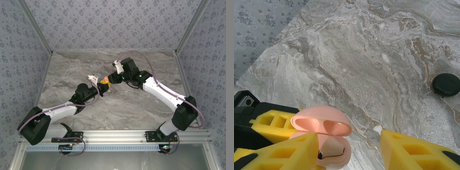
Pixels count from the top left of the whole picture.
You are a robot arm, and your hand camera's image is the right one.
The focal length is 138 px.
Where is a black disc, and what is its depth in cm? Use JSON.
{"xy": [445, 84], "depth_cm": 27.2}
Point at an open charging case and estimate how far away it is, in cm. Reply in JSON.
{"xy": [322, 126], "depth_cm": 10.3}
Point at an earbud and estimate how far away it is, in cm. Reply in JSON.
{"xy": [331, 148], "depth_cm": 9.8}
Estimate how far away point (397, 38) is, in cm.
37.0
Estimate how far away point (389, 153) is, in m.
0.074
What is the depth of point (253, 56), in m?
0.580
